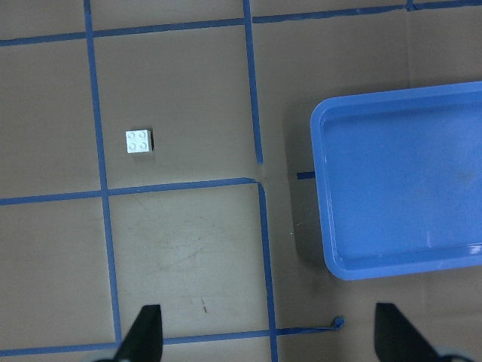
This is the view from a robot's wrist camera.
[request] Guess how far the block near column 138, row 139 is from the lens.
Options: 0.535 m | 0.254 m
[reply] 0.535 m
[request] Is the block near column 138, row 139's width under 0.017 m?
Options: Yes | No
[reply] No
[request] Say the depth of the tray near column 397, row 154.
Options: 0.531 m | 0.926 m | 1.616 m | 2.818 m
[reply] 0.531 m
